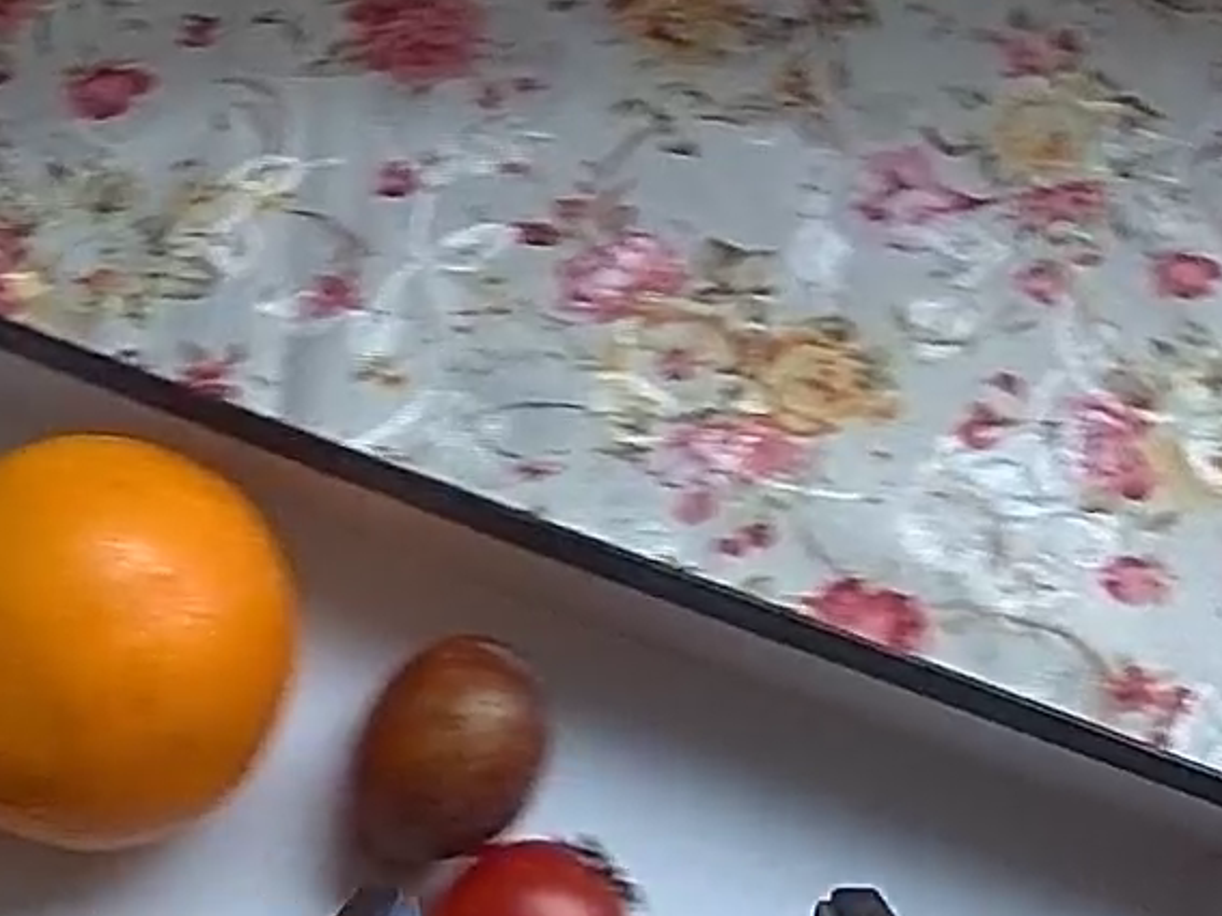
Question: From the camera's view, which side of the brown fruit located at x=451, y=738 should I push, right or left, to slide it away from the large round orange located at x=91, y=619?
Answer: left

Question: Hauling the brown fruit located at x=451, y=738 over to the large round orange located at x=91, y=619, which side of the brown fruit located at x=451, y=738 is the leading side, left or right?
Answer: left

